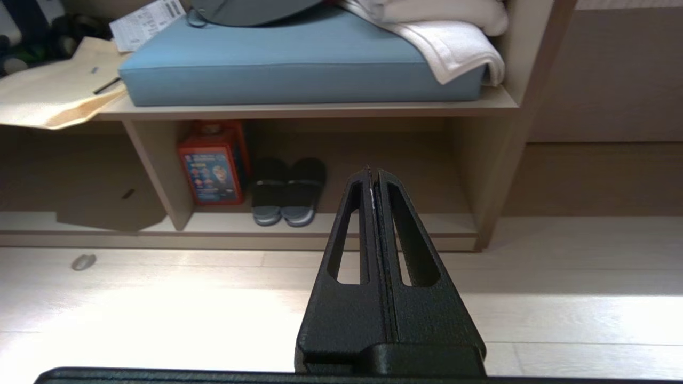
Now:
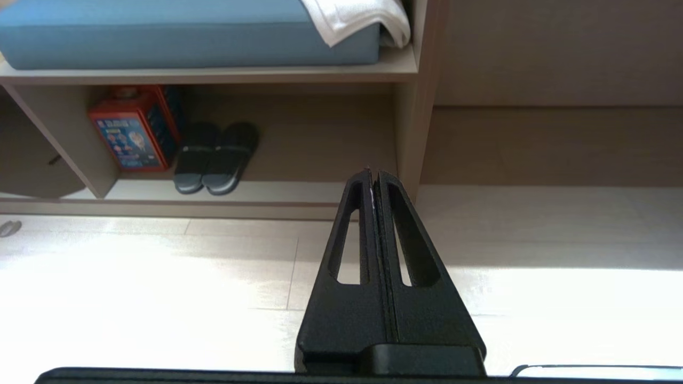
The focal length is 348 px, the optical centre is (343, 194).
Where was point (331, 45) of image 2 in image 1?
[443, 82]
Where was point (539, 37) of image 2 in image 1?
[586, 79]
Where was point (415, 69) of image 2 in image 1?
[515, 105]
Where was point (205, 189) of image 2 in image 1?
[283, 221]
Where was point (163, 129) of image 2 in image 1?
[241, 163]
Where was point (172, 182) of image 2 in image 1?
[249, 215]
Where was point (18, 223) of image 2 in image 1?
[92, 256]
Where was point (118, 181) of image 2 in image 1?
[194, 214]
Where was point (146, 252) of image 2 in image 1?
[225, 284]
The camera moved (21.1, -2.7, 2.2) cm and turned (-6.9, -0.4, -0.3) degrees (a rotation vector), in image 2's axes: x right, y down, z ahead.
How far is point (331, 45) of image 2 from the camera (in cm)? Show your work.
Match in image 1: (443, 82)
Lens distortion: small
Corrected for the turn = (443, 82) rotated by (6.9, 0.4, 0.3) degrees = (451, 34)
Shift in x = 451 - 331 = 120 px
Pixels from centre = 451 - 343 = 108 px
Depth = (focal length * move right - pixels from centre * move ahead) / shift = (348 * 21.1 - 108 * 2.2) / 120 = (7342.8 - 237.6) / 120 = 7105.2 / 120 = 59.2 cm
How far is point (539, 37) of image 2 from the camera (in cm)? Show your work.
Match in image 1: (586, 79)
Lens distortion: small
Corrected for the turn = (586, 79) rotated by (6.9, 0.4, 0.3) degrees = (602, 31)
Shift in x = 602 - 539 = 63 px
Pixels from centre = 602 - 343 = 259 px
Depth = (focal length * move right - pixels from centre * move ahead) / shift = (348 * 21.1 - 259 * 2.2) / 63 = (7342.8 - 569.8) / 63 = 6773 / 63 = 107.5 cm
